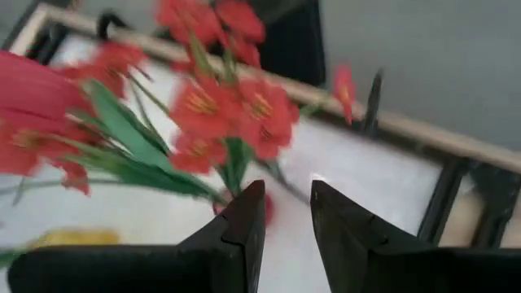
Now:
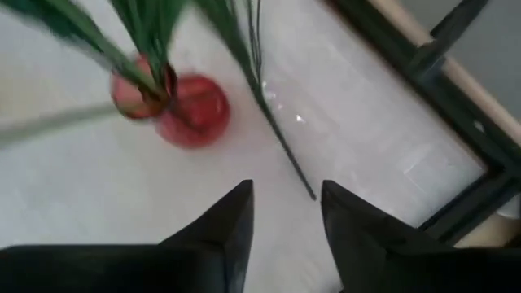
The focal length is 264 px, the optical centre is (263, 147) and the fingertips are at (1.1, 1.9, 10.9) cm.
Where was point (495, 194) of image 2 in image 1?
[452, 179]
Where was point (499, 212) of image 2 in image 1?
[461, 188]
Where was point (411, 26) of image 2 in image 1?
[357, 109]
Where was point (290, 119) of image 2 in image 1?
[307, 185]
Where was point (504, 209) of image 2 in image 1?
[462, 185]
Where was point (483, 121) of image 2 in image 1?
[421, 141]
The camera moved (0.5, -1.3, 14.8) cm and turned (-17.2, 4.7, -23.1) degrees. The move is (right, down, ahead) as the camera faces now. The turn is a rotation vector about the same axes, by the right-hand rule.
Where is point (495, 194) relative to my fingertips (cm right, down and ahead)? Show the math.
In image 1: (452, 179)
Lens distortion: small
Without the rotation = (452, 179) rotated by (17.2, -4.7, 23.1) degrees = (406, 164)
Shift in x = 406 - 495 = -89 px
Pixels from centre = 406 - 263 = 143 px
Depth = (focal length · move right - pixels from centre · move ahead) / shift = (264 · 0.5 - 143 · 14.8) / (-89) = (132 - 2116.4) / (-89) = -1984.4 / (-89) = 22.3 cm
Right of the camera ≈ 19.9 cm
Down from the camera ≈ 4.0 cm
Offset = (right, down, depth) - fingertips = (19.9, 4.0, 22.3) - (1.1, 1.9, 10.9) = (18.8, 2.1, 11.4) cm
Between the fingers? no
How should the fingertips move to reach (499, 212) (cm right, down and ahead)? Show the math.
In image 1: (461, 188)
Lens distortion: small
Without the rotation = (461, 188) rotated by (17.2, -4.7, 23.1) degrees = (409, 174)
Shift in x = 409 - 499 = -90 px
Pixels from centre = 409 - 263 = 146 px
Depth = (focal length · move right - pixels from centre · move ahead) / shift = (264 · 0.5 - 146 · 14.8) / (-90) = (132 - 2160.8) / (-90) = -2028.8 / (-90) = 22.5 cm
Right of the camera ≈ 20.4 cm
Down from the camera ≈ 5.6 cm
Offset = (right, down, depth) - fingertips = (20.4, 5.6, 22.5) - (1.1, 1.9, 10.9) = (19.3, 3.7, 11.6) cm
Between the fingers? no
